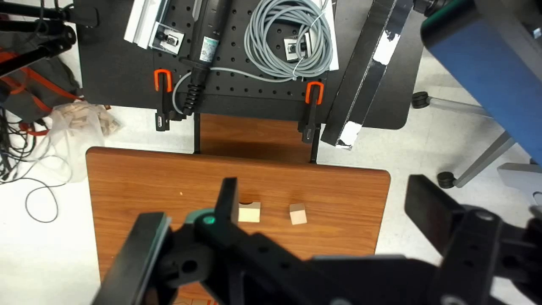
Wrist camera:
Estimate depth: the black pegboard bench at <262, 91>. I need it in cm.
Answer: Roughly 55.3 cm
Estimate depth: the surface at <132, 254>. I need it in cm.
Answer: Roughly 9.4 cm
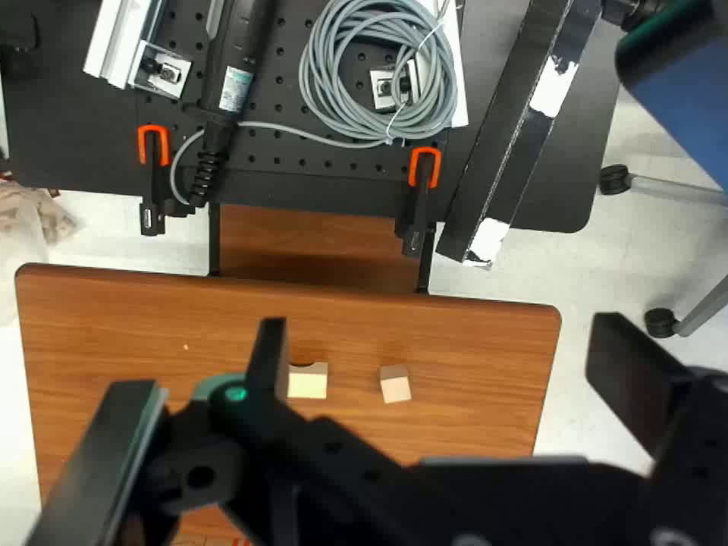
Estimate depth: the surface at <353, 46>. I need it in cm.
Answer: Roughly 51.9 cm
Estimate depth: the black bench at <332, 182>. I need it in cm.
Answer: Roughly 56.6 cm
